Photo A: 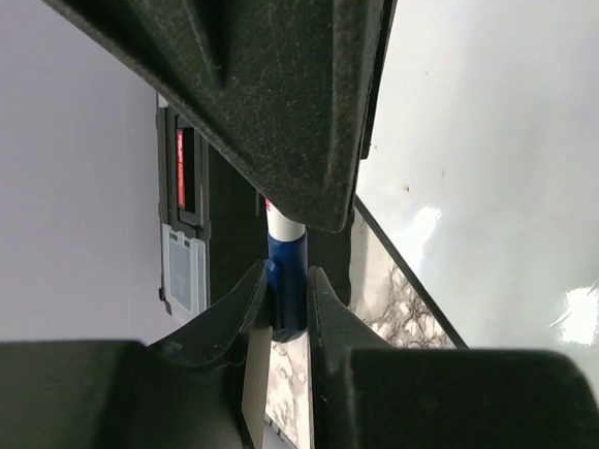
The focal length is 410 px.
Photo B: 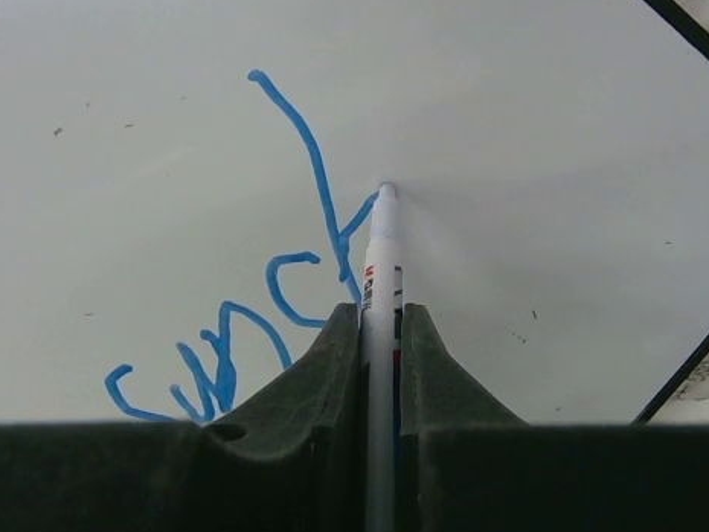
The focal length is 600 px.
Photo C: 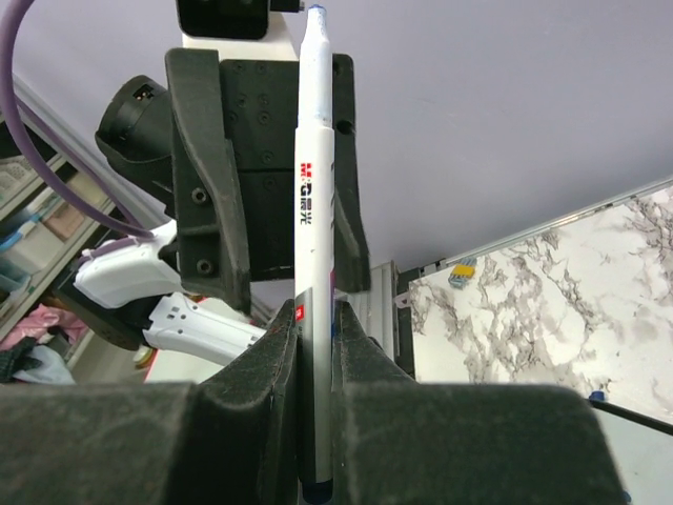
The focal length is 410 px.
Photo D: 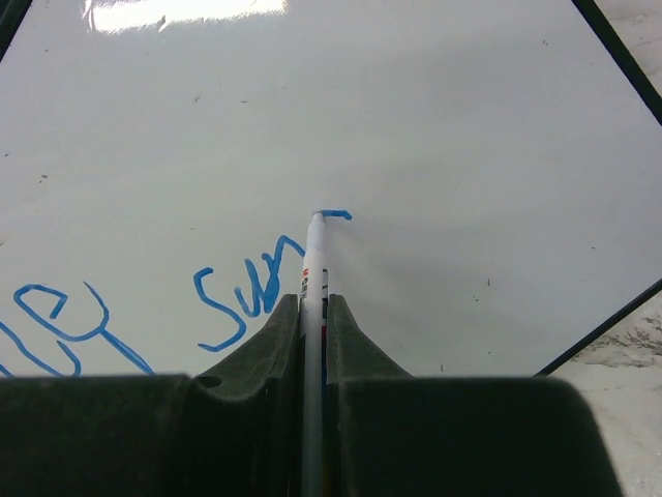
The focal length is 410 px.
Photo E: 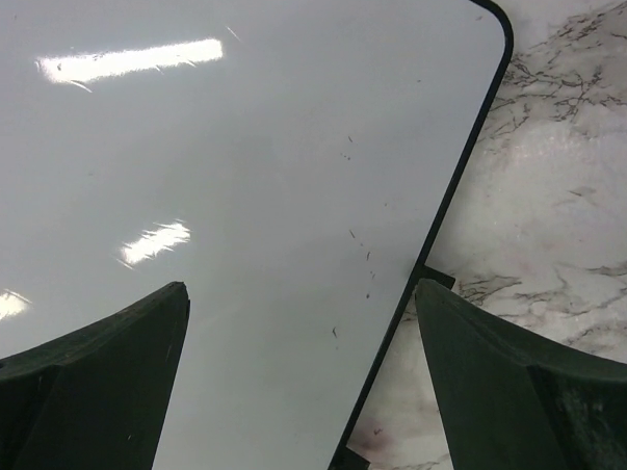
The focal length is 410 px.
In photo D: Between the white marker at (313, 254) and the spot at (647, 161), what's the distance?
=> 0.156 metres
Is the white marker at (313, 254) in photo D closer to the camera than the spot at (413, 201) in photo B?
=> yes
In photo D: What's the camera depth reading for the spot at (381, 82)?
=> 0.162 metres
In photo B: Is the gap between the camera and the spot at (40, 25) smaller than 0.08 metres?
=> no
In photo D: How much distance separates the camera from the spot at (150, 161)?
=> 0.170 metres
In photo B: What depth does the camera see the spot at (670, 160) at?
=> 0.188 metres
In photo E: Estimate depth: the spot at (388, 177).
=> 0.248 metres
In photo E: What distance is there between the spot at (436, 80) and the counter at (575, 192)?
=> 0.114 metres
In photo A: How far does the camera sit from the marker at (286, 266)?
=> 0.114 metres
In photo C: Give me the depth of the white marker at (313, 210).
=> 0.116 metres
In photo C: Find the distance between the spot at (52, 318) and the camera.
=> 1.607 metres
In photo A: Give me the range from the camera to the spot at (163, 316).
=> 0.652 metres
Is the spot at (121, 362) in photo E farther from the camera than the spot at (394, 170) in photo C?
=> no
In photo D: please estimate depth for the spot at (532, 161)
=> 0.179 metres
